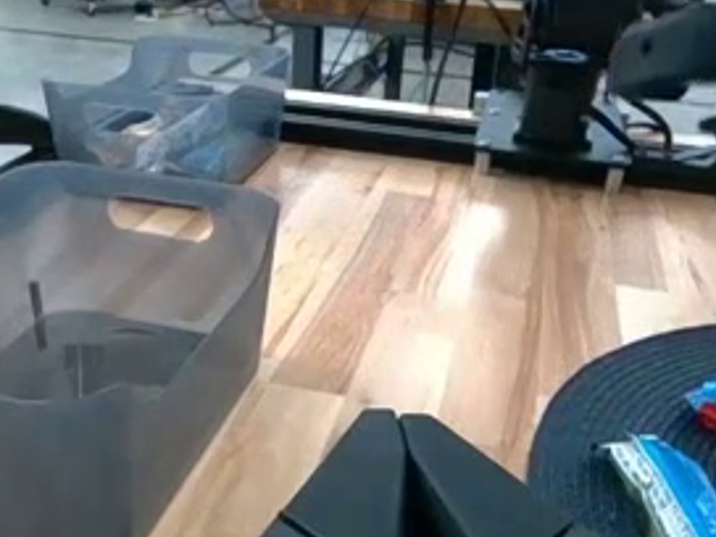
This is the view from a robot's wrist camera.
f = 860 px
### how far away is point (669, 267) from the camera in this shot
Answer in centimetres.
57.7

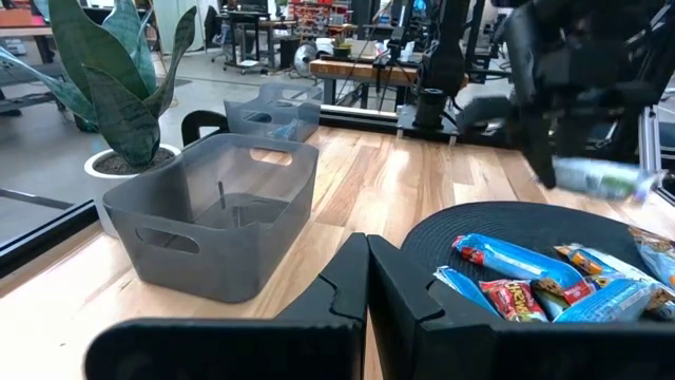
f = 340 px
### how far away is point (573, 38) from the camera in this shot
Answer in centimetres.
32.9

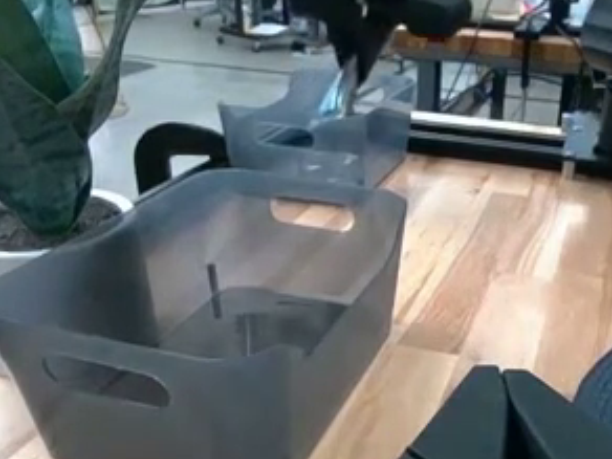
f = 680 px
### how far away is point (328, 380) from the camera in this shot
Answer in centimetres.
32.7

